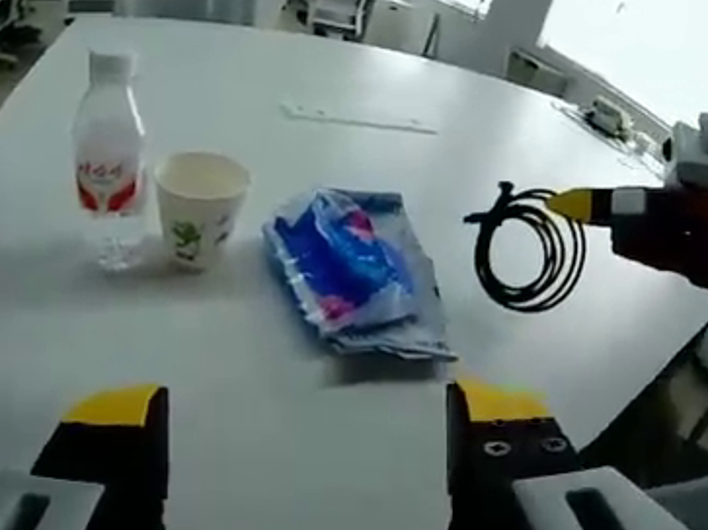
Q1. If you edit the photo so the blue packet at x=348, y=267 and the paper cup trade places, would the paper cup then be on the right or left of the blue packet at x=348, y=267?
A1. Right.

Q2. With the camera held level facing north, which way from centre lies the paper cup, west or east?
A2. West.

